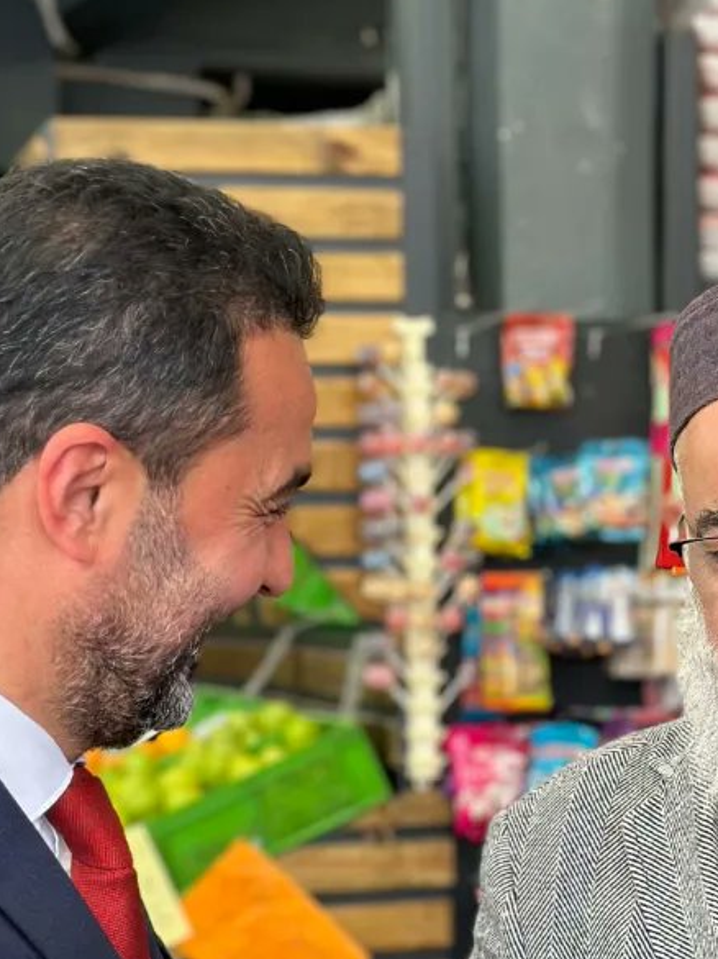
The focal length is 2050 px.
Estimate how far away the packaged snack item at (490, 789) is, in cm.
501.6
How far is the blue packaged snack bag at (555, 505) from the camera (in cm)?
514.8
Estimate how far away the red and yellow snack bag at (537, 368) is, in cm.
522.7
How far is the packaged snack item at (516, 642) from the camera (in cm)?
511.3
